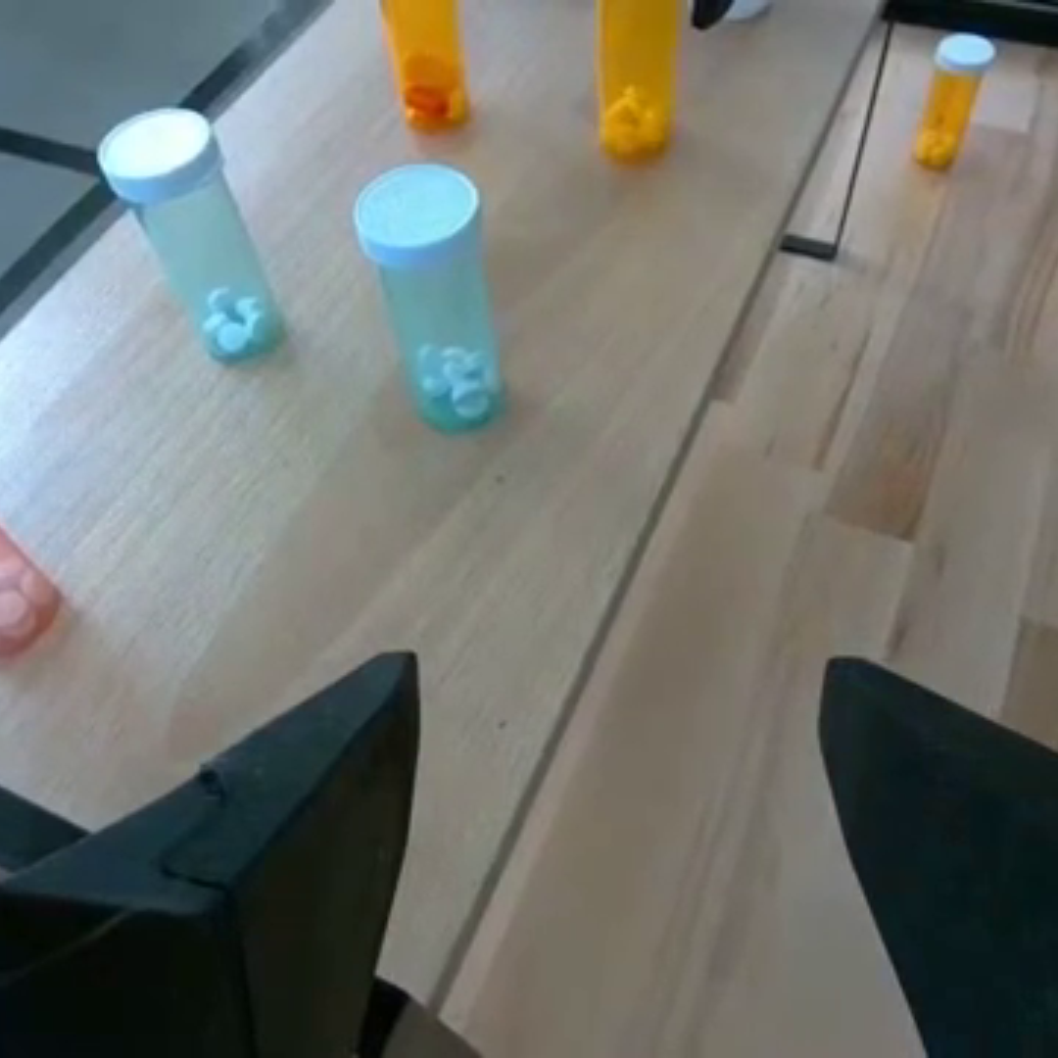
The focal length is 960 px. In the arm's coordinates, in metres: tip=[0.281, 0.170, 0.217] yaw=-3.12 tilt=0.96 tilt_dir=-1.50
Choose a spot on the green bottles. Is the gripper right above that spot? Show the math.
Green bottles: at (430, 295)
Spot straight below the gripper: (649, 1020)
Offset right in the image ≈ -0.040 m
Offset up in the image ≈ 0.114 m
Image right, in the arm's axes = (cos(yaw), sin(yaw)) = (cos(-3.12), sin(-3.12)) = (-1.000, -0.022)
Image up, in the arm's axes = (-sin(yaw), cos(yaw)) = (0.022, -1.000)
Move = offset right · image right + offset up · image up = -0.040 · (-1.000, -0.022) + 0.114 · (0.022, -1.000) = (0.043, -0.113) m
Target = tip + move = (0.281, 0.170) + (0.043, -0.113) = (0.324, 0.057) m
Length of the move = √(0.043² + (-0.113)²) = 0.121 m
Lined up (within 0.02 m)? 0.121 ≥ 0.02, so no
